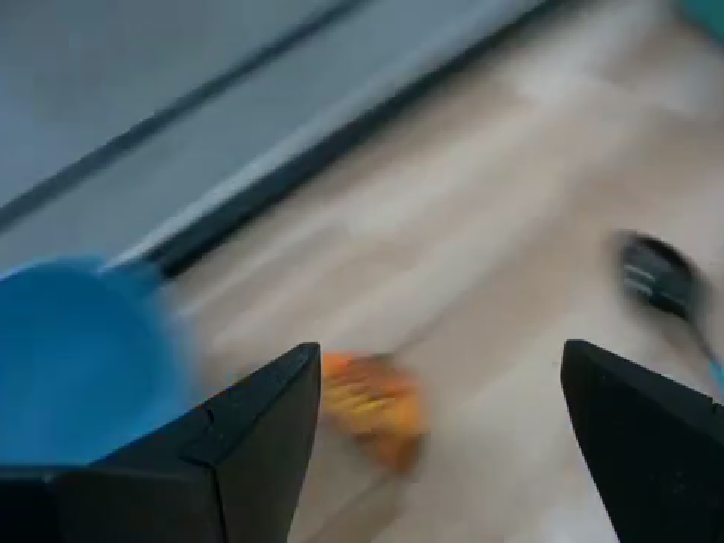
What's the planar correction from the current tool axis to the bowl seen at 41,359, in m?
0.219 left / 0.086 down
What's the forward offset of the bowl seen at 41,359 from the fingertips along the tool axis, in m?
0.150
